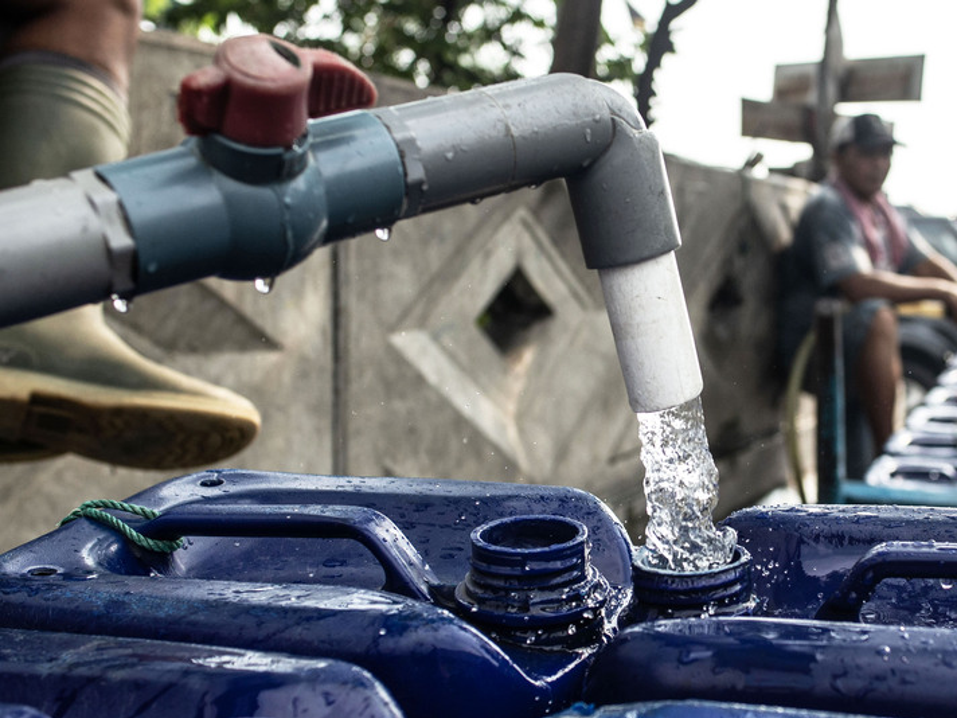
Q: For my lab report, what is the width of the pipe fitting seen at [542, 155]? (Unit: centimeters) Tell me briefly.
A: The pipe fitting seen at [542, 155] is roughly 5.1 cm across.
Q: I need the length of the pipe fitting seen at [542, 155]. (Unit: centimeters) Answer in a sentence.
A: Measured end to end, the pipe fitting seen at [542, 155] is approximately 13.8 cm.
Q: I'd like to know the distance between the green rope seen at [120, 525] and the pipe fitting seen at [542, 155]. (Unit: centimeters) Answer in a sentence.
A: The estimated distance from the pipe fitting seen at [542, 155] to the green rope seen at [120, 525] is 28.6 cm.
